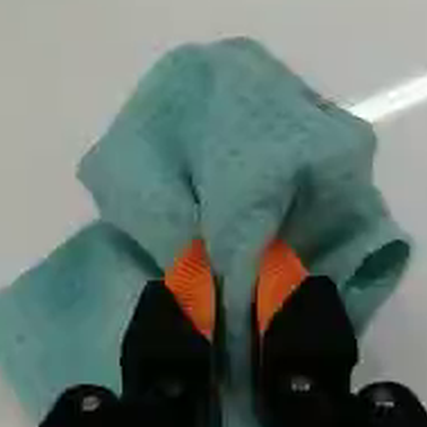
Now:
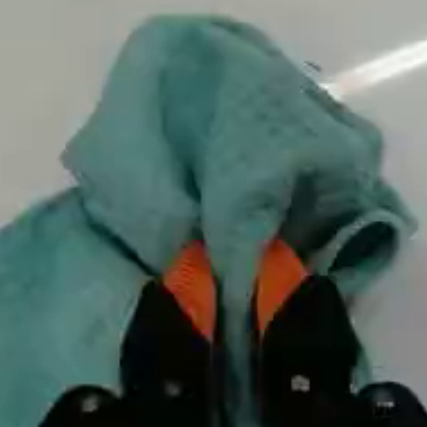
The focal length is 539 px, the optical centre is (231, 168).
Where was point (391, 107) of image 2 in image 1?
hidden
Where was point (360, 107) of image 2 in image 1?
hidden
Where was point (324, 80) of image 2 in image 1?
hidden
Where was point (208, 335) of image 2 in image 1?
moved
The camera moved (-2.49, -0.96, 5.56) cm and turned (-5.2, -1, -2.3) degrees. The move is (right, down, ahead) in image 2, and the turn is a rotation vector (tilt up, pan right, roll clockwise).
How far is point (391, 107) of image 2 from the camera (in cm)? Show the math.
In image 1: hidden, so can't triangulate
Estimated depth ≈ 23.2 cm
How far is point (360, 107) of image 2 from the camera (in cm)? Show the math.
In image 1: hidden, so can't triangulate
Estimated depth ≈ 23.3 cm
